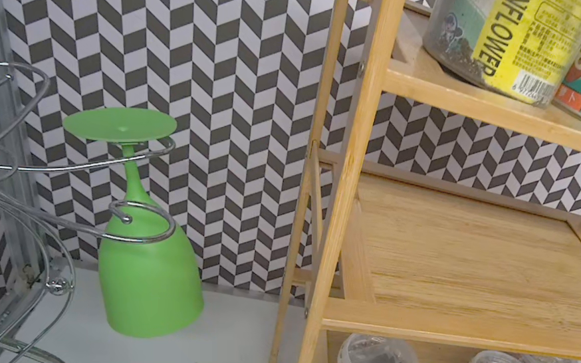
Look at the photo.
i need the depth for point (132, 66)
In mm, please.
623 millimetres.
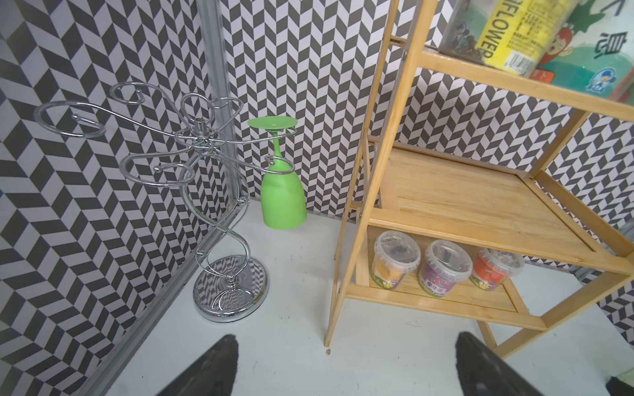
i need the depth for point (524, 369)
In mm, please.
476 millimetres.
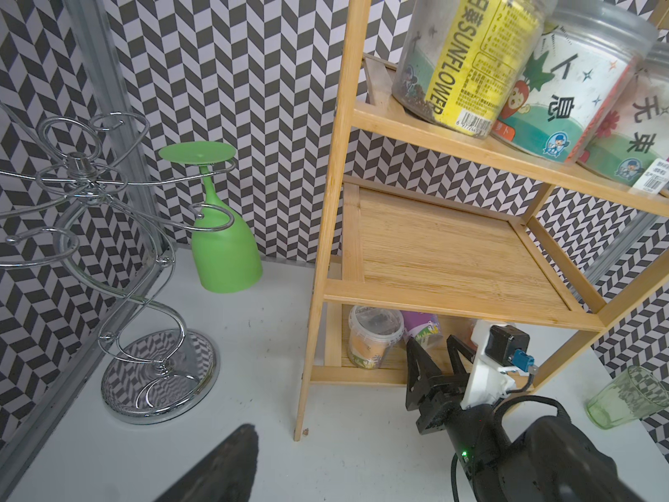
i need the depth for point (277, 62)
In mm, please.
514 millimetres.
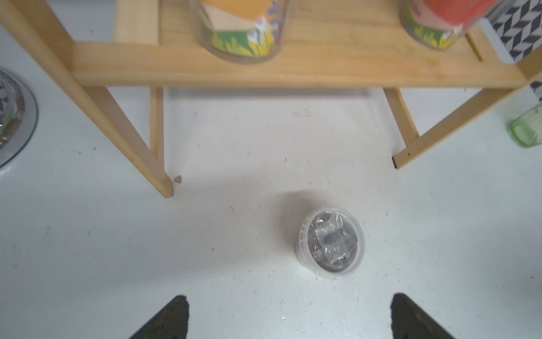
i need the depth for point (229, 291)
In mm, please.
242 millimetres.
